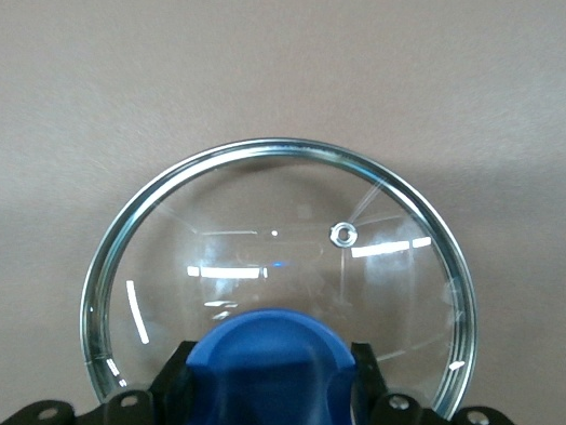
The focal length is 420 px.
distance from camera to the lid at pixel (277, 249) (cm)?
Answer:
20.1 cm
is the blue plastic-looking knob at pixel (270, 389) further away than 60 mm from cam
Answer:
yep
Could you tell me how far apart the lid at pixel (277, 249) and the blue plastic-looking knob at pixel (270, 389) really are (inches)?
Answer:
3.0 in
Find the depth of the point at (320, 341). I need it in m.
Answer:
0.134 m
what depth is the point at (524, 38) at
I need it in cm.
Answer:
21.1 cm
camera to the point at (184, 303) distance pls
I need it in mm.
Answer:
205 mm
